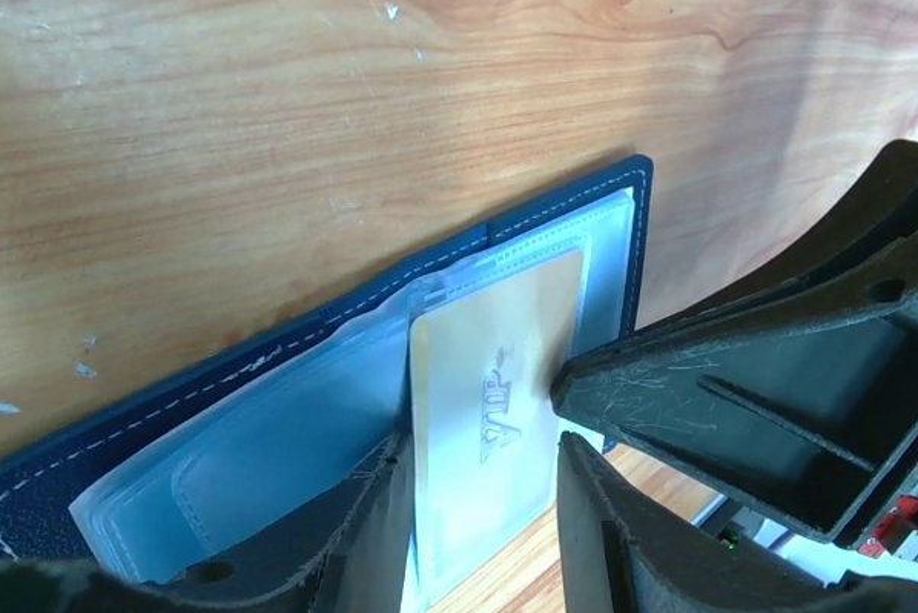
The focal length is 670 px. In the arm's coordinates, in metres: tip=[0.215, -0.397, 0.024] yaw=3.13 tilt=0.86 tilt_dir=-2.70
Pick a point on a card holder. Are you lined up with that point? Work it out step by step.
Card holder: pixel (9, 503)
Where the gripper would land if lowered vertically: (447, 420)
Offset right in the image ≈ -0.082 m
Offset up in the image ≈ 0.027 m (measured parallel to the ground, though from here the point appears below the landing spot)
Image right, in the arm's axes = (cos(yaw), sin(yaw)) = (cos(3.13), sin(3.13)) = (-1.000, 0.012)
Image up, in the arm's axes = (-sin(yaw), cos(yaw)) = (-0.012, -1.000)
Move = offset right × image right + offset up × image up = -0.082 × (-1.000, 0.012) + 0.027 × (-0.012, -1.000) = (0.082, -0.028) m
New position = tip + move = (0.215, -0.397) + (0.082, -0.028) = (0.297, -0.425) m
Length of the move = √(0.082² + (-0.028)²) = 0.087 m
Lined up (within 0.02 m)? 0.087 ≥ 0.02, so no
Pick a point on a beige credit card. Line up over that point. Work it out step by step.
Beige credit card: pixel (488, 341)
Where the gripper would land if lowered vertically: (447, 420)
Offset right in the image ≈ 0.013 m
Offset up in the image ≈ 0.016 m
Image right, in the arm's axes = (cos(yaw), sin(yaw)) = (cos(3.13), sin(3.13)) = (-1.000, 0.012)
Image up, in the arm's axes = (-sin(yaw), cos(yaw)) = (-0.012, -1.000)
Move = offset right × image right + offset up × image up = 0.013 × (-1.000, 0.012) + 0.016 × (-0.012, -1.000) = (-0.013, -0.016) m
New position = tip + move = (0.215, -0.397) + (-0.013, -0.016) = (0.202, -0.413) m
Length of the move = √((-0.013)² + (-0.016)²) = 0.021 m
Lined up already (within 0.02 m)? 0.021 ≥ 0.02, so no
